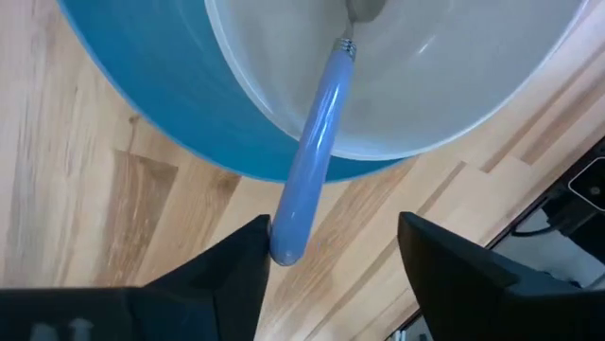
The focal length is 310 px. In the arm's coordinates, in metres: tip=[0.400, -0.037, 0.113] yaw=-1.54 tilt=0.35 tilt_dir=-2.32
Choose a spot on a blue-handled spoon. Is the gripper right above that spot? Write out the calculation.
Blue-handled spoon: at (309, 170)
Where the gripper would land: (276, 107)
Gap right in the picture ~ -0.009 m, ignoring height (the point only appears right of the landing spot because of the viewpoint)
Gap up in the picture ~ 0.026 m, ignoring height (the point only appears below the landing spot because of the viewpoint)
Picture right, in the arm's axes = (cos(yaw), sin(yaw)) = (cos(-1.54), sin(-1.54)) = (0.031, -1.000)
Picture up, in the arm's axes = (-sin(yaw), cos(yaw)) = (1.000, 0.031)
Move = gap right * picture right + gap up * picture up = -0.009 * (0.031, -1.000) + 0.026 * (1.000, 0.031) = (0.026, 0.010) m
Target = tip + move = (0.400, -0.037) + (0.026, 0.010) = (0.426, -0.027) m
Distance to move = sqrt(0.026**2 + 0.010**2) = 0.028 m
Lined up (within 0.02 m)? 0.028 >= 0.02, so no
